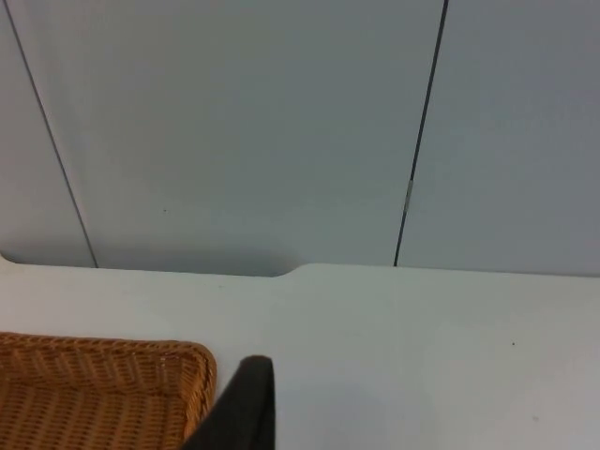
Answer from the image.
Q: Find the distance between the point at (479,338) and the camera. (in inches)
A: 26.5 inches
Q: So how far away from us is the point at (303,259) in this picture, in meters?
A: 0.758 meters
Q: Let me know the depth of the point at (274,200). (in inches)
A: 26.9 inches
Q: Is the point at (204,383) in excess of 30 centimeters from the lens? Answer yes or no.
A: Yes
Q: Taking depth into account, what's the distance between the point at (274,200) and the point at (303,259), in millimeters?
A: 110 millimeters
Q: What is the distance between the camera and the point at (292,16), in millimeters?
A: 515 millimeters
